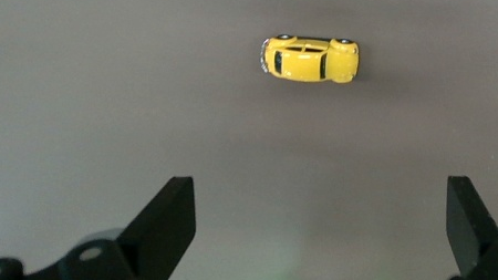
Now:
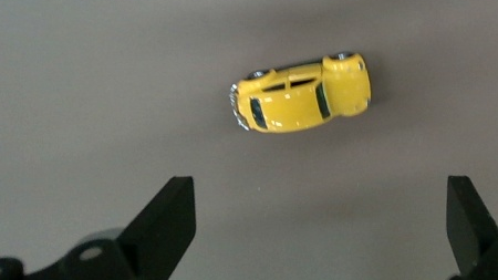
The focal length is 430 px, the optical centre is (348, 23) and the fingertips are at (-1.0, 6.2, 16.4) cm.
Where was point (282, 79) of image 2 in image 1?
[301, 44]
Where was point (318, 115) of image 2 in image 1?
[317, 75]
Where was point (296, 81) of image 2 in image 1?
[309, 48]
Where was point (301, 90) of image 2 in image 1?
[311, 55]
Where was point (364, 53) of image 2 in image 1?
[360, 43]
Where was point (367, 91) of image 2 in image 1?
[355, 69]
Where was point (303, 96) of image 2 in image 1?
[311, 60]
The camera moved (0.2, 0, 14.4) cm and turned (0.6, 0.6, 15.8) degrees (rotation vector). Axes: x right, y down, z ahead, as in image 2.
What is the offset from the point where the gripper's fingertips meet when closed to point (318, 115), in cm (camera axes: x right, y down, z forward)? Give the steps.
Match in image 1: (317, 75)
Lens distortion: small
Without the rotation = (317, 75) rotated by (-0.6, -0.6, -15.8) degrees = (328, 87)
Parallax in y = 87 - 115 = -28 px
Pixels from centre = 87 - 23 = 64 px
Depth = (focal length × move down - pixels from centre × move ahead) / parallax = (430 × 0 - 64 × 14.4) / (-28) = (0 - 921.6) / (-28) = -921.6 / (-28) = 32.9 cm
Right of the camera = (x - centre x) × depth / focal length = (318 - 348) × 32.9 / 430 = -2.3 cm
Down from the camera = (y - centre y) × depth / focal length = (115 - 23) × 32.9 / 430 = 7.0 cm
From the fingertips = (right, down, depth) - fingertips = (-2.3, 7.0, 32.9) - (-1.0, 6.2, 16.4) = (-1.3, 0.8, 16.5) cm
Between the fingers? no
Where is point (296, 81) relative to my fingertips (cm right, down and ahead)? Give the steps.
Match in image 1: (309, 48)
Lens distortion: small
Without the rotation = (309, 48) rotated by (-0.6, -0.6, -15.8) degrees = (313, 63)
Parallax in y = 63 - 81 = -18 px
Pixels from centre = 63 - 23 = 40 px
Depth = (focal length × move down - pixels from centre × move ahead) / parallax = (430 × 0 - 40 × 14.4) / (-18) = (0 - 576) / (-18) = -576 / (-18) = 32.0 cm
Right of the camera = (x - centre x) × depth / focal length = (296 - 348) × 32.0 / 430 = -3.9 cm
Down from the camera = (y - centre y) × depth / focal length = (81 - 23) × 32.0 / 430 = 4.3 cm
From the fingertips = (right, down, depth) - fingertips = (-3.9, 4.3, 32.0) - (-1.0, 6.2, 16.4) = (-2.9, -1.9, 15.6) cm
Between the fingers? no
